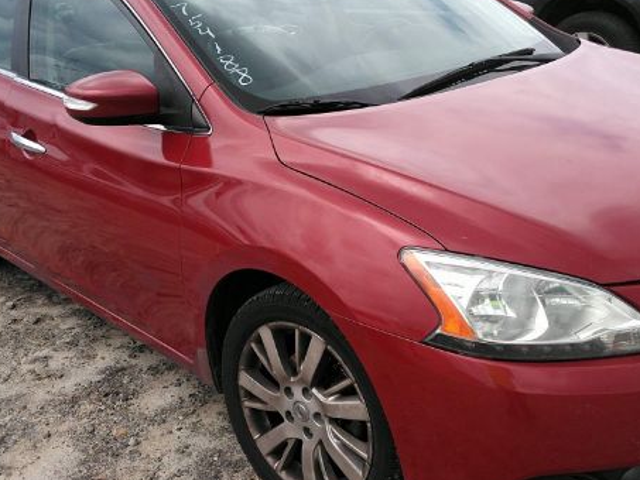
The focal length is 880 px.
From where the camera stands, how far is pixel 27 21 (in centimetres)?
346

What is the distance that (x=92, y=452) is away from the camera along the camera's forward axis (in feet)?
9.96

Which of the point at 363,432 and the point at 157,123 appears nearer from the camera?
the point at 363,432

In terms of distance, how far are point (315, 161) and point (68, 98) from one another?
0.94m

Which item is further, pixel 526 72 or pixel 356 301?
pixel 526 72

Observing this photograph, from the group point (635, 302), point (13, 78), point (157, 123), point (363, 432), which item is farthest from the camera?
point (13, 78)

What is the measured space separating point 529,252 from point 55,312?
2.78 m

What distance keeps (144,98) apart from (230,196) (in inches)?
16.7

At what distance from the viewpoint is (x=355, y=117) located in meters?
2.50

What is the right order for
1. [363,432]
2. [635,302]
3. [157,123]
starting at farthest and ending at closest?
[157,123] → [363,432] → [635,302]

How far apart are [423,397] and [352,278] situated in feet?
1.05

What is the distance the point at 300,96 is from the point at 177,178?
1.44 feet

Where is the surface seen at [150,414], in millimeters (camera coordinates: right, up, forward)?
(-612, -630, 3221)

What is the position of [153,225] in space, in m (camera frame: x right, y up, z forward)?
(-0.52, 0.05, 2.76)

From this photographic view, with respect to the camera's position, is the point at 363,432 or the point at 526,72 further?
the point at 526,72

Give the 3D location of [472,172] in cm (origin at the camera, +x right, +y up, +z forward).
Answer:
(38, 17, 218)

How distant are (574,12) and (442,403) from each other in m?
5.17

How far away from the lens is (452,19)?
3.22m

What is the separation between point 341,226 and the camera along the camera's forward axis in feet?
7.07

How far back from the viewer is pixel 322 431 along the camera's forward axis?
94.8 inches

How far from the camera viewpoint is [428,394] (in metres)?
2.01

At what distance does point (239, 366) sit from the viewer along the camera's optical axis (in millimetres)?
2589

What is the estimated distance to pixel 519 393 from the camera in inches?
75.0
